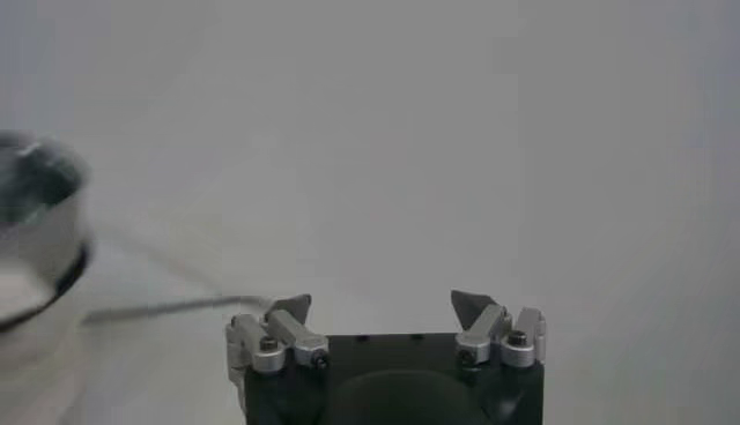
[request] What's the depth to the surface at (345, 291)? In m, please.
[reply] around 0.495 meters
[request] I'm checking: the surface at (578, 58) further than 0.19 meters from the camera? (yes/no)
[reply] yes
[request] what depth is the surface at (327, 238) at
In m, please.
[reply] around 0.480 meters
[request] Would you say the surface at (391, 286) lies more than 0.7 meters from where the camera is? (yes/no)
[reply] no
